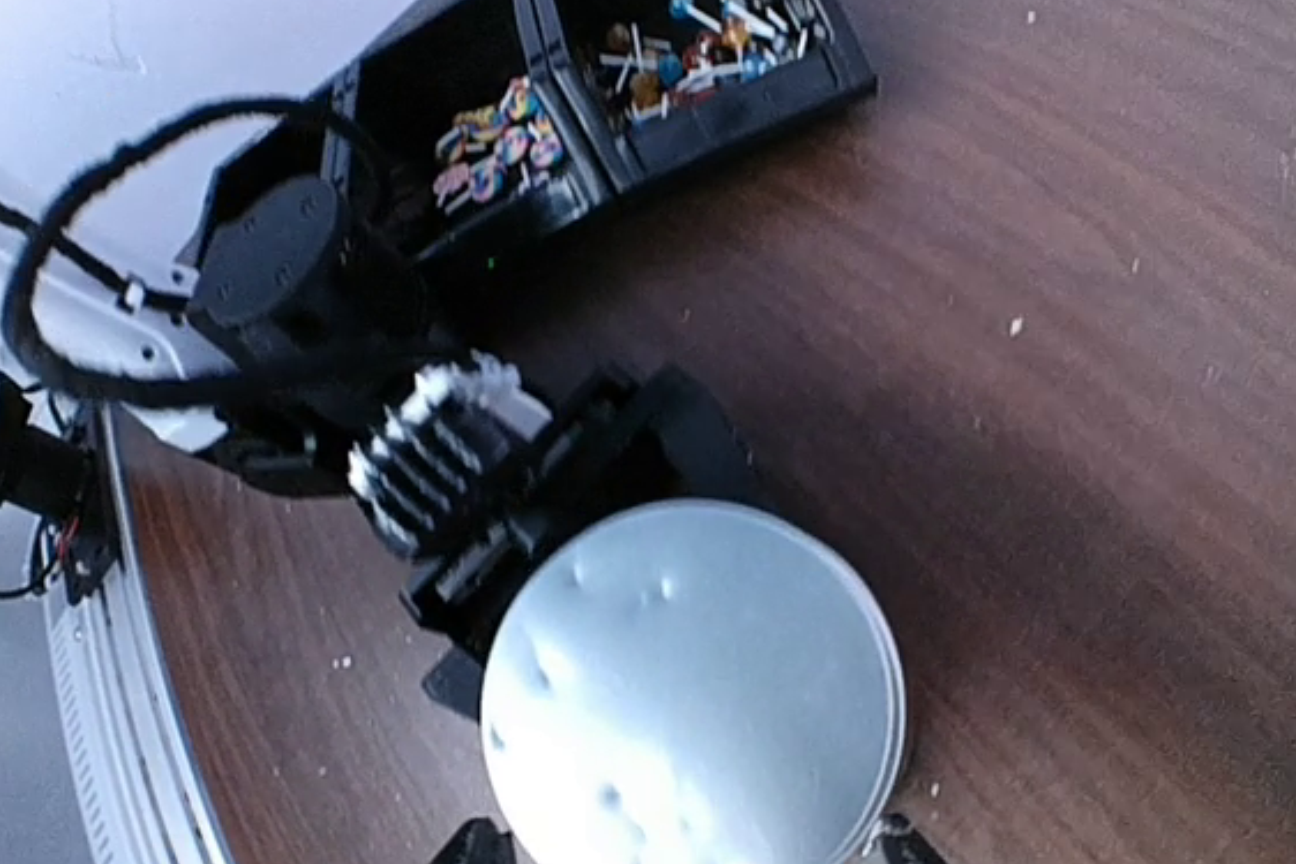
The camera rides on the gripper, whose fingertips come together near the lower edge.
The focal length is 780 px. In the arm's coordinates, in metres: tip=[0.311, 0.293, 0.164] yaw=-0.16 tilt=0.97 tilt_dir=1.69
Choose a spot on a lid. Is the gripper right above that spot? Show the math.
Lid: pixel (692, 706)
Going straight down, the gripper lands at: (772, 845)
Error right in the image ≈ -0.013 m
Error up in the image ≈ 0.026 m
Image right, in the arm's axes = (cos(yaw), sin(yaw)) = (cos(-0.16), sin(-0.16)) = (0.987, -0.159)
Image up, in the arm's axes = (-sin(yaw), cos(yaw)) = (0.159, 0.987)
Move = error right × image right + error up × image up = -0.013 × (0.987, -0.159) + 0.026 × (0.159, 0.987) = (-0.009, 0.028) m
Target = tip + move = (0.311, 0.293) + (-0.009, 0.028) = (0.302, 0.321) m
Distance to move = √((-0.009)² + 0.028²) = 0.029 m
Lined up (within 0.02 m)? 0.029 ≥ 0.02, so no
